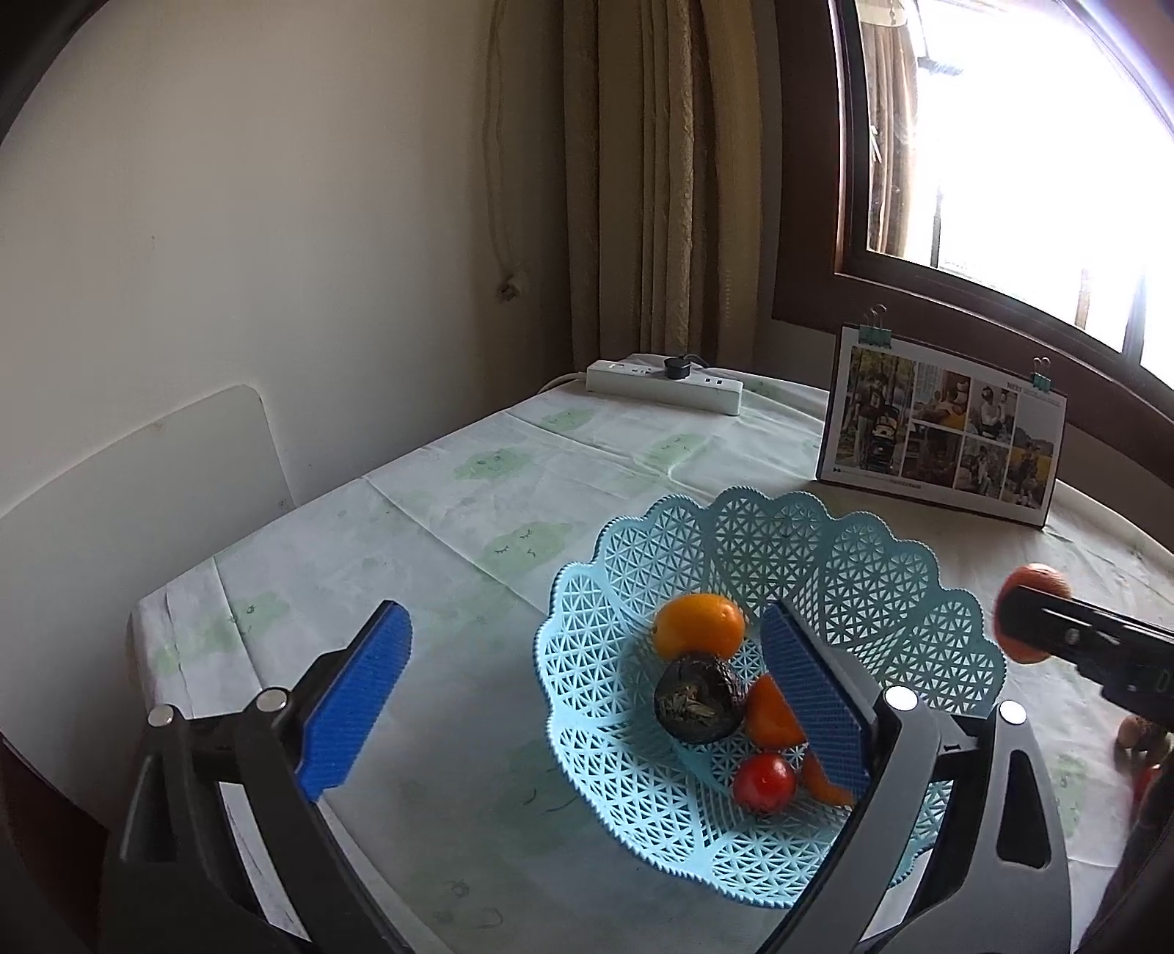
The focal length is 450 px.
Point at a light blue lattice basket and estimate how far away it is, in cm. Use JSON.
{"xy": [870, 591], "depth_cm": 21.5}
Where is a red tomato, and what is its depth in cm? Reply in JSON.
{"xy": [764, 783], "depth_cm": 13.4}
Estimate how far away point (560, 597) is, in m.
0.186
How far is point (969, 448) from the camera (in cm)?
31.0
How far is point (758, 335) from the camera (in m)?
0.829
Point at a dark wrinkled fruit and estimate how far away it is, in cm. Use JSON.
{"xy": [698, 700], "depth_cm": 16.1}
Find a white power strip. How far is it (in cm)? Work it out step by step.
Pixel: (703, 389)
Edges: (587, 370), (741, 396)
Span in the image = √((741 - 587)² + (396 - 370)²) = 156 px
Actual span ≈ 18.7 cm
Depth = focal length × actual span / span in the image = 450 × 18.7 / 156 = 53.9 cm
